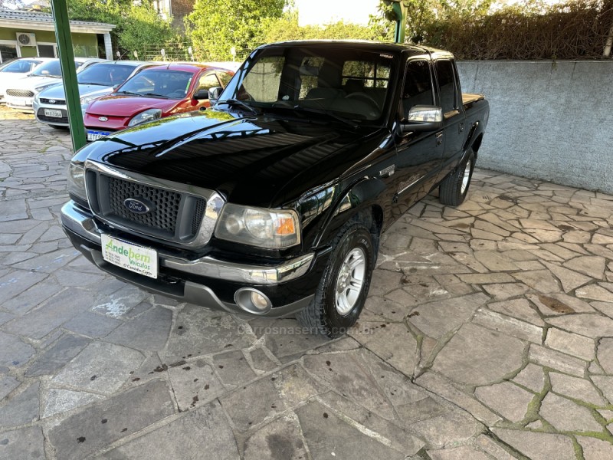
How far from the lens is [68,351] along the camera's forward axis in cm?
264

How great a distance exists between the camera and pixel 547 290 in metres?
3.66

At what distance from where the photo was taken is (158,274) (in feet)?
7.61

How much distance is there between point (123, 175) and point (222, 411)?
140cm

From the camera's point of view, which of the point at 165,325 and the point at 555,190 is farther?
the point at 555,190

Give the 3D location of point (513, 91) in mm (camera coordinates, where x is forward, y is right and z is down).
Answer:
(7340, 3603, -2413)

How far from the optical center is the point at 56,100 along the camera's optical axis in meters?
8.77

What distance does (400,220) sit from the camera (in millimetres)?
5090

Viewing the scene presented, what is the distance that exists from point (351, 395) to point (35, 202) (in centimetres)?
473

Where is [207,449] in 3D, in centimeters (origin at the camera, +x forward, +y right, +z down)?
(204, -48, 106)

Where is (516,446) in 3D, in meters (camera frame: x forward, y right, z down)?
(2.12, 1.06, 1.09)

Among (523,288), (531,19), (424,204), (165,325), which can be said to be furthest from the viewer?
(531,19)

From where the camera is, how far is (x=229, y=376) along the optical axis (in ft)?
8.20

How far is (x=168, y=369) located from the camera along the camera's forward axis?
99.5 inches

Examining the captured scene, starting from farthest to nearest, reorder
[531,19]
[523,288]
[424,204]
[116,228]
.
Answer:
[531,19], [424,204], [523,288], [116,228]

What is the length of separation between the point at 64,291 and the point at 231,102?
203 cm

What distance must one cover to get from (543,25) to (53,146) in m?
8.92

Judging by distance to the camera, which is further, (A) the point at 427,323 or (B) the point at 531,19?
(B) the point at 531,19

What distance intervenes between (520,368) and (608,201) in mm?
4961

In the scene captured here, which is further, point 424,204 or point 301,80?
point 424,204

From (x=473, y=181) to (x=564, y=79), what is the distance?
2077mm

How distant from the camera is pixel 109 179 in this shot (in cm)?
248

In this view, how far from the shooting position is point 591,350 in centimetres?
289
